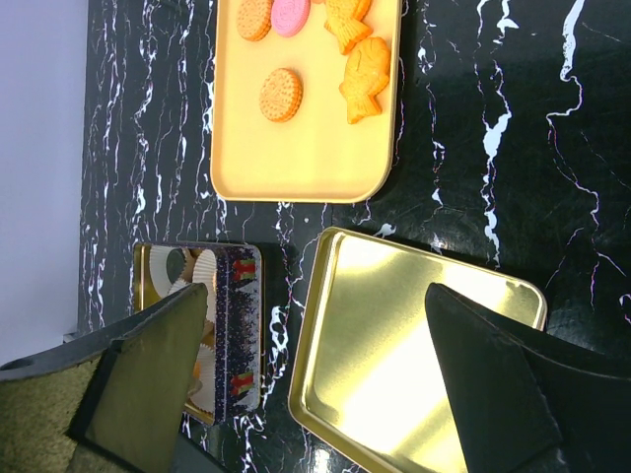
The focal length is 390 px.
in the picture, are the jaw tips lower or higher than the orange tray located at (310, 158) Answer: In the picture, the jaw tips appear lower than the orange tray located at (310, 158).
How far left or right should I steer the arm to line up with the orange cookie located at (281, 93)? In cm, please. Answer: Something like 3.2 centimetres left.
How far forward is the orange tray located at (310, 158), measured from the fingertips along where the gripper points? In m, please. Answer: About 0.197 metres along the axis.
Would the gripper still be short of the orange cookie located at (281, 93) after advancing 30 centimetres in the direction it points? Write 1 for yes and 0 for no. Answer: 0
